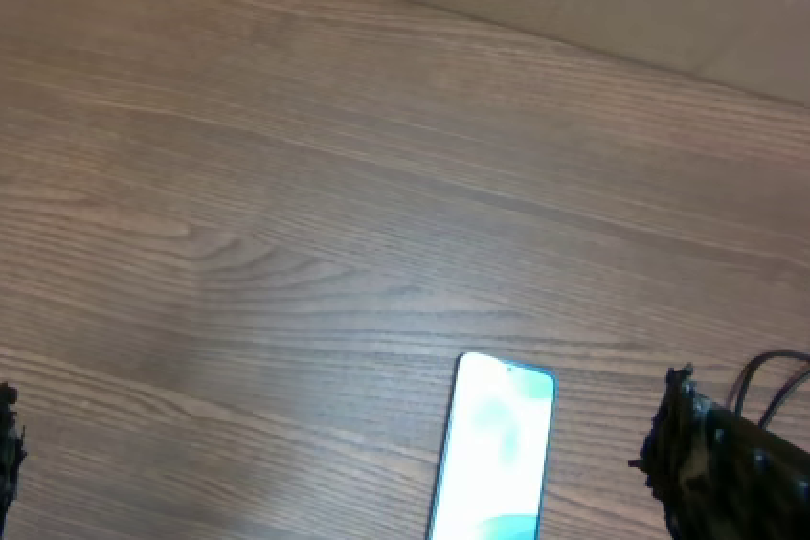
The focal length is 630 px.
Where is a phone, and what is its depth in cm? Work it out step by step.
Location: (498, 427)
Edges: (445, 450), (544, 463)
Apparent span = √((544 − 445)² + (463 − 450)²) = 100 px
Actual span ≈ 7.4 cm
Distance = focal length × actual span / apparent span = 630 × 7.4 / 100 = 46.6 cm
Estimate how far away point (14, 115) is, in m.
0.504
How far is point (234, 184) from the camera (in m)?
0.503
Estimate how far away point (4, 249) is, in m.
0.471
